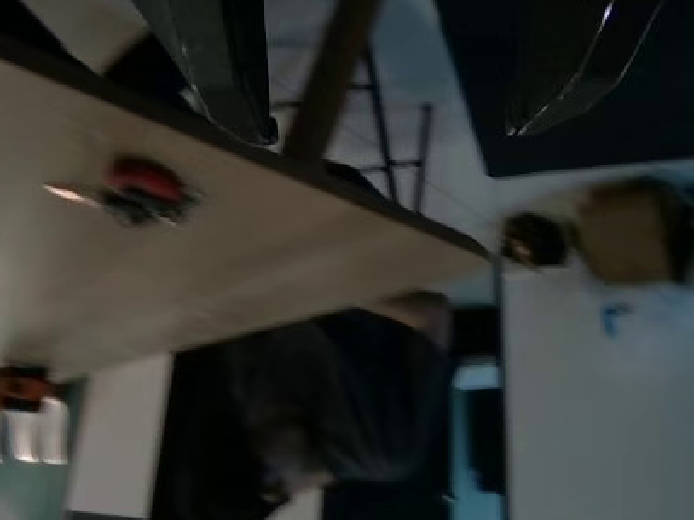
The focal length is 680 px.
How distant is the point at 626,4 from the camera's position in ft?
0.23

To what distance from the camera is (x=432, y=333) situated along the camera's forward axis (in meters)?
1.16

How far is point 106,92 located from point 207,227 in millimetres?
167

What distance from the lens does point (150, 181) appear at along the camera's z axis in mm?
408

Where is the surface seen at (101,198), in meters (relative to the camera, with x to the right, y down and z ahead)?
(-0.164, -0.041, 0.448)

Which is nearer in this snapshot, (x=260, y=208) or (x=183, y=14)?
(x=183, y=14)

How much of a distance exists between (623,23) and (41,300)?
0.79 meters

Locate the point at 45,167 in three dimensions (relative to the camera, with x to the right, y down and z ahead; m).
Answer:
(-0.186, -0.057, 0.412)

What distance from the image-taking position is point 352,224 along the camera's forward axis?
1.572 ft

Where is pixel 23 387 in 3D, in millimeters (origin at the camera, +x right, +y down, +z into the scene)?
(-559, 220, 1171)

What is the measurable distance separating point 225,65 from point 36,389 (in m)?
1.25

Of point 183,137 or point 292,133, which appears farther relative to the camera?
point 292,133

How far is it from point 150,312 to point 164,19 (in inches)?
28.69

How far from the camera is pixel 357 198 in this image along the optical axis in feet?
1.48

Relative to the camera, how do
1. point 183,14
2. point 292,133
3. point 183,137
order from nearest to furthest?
point 183,14 < point 183,137 < point 292,133

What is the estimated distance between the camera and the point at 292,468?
1182 mm

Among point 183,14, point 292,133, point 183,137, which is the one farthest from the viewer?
point 292,133

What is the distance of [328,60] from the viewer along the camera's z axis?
0.59 meters

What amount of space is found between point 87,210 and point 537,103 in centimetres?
42.7

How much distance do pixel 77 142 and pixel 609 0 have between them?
359 millimetres

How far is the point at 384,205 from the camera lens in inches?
18.37

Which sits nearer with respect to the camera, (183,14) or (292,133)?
(183,14)

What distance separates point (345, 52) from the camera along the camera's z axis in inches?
23.38
